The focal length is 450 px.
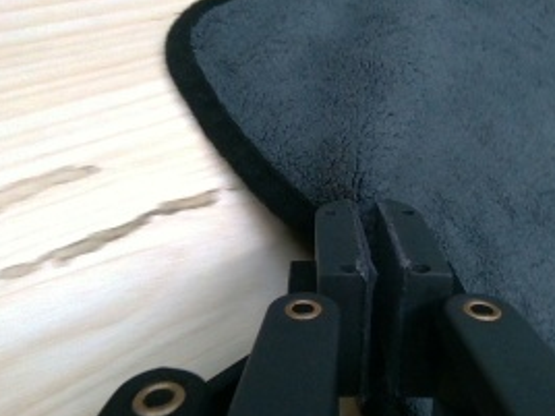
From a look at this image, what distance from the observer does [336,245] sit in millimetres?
87

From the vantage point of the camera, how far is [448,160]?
14.3cm

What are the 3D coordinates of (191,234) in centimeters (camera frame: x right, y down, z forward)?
(-2.5, 0.8, 13.4)

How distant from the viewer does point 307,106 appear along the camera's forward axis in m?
0.151

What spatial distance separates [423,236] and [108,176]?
0.098 metres

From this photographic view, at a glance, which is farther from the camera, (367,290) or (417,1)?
(417,1)

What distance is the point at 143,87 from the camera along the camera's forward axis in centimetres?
16.0

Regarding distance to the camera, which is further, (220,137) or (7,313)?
(220,137)

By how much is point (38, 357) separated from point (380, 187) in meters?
0.099

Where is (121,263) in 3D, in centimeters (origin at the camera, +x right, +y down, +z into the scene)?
(-4.3, 1.5, 12.9)

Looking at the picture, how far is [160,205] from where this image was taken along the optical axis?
13.8 cm

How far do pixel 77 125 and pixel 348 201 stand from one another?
0.309ft

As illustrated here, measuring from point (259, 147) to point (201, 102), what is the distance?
0.031 metres

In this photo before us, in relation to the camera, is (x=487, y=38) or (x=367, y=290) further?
(x=487, y=38)

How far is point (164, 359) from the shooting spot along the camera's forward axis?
0.117 metres

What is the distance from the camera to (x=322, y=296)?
7.4cm

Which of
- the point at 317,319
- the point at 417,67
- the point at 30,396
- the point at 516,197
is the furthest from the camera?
the point at 417,67

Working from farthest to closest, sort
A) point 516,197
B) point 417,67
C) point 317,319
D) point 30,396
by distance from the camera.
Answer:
point 417,67, point 516,197, point 30,396, point 317,319

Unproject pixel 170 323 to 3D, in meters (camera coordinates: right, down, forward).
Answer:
(-0.028, 0.031, 0.122)

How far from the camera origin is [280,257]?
5.19 inches

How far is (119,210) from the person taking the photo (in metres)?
0.137

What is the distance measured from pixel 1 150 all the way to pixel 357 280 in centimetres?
12.2

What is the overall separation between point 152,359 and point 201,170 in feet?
0.189
